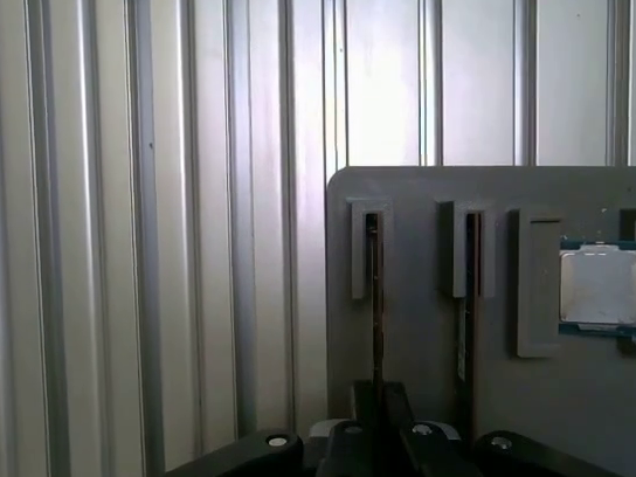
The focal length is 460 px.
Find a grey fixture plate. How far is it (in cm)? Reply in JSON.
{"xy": [630, 408], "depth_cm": 18.9}
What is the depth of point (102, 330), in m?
0.19
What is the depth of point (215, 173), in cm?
18.9
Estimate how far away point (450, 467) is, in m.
0.09
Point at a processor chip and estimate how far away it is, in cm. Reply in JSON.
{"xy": [605, 276], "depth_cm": 17.7}
